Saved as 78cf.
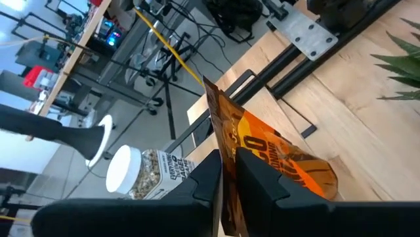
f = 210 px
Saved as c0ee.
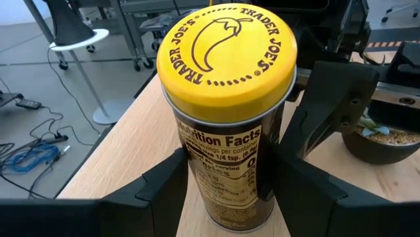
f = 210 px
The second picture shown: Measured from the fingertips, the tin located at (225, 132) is 4.2 cm away.
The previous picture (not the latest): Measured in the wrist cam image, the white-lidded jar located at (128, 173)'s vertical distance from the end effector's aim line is 5.1 cm down.
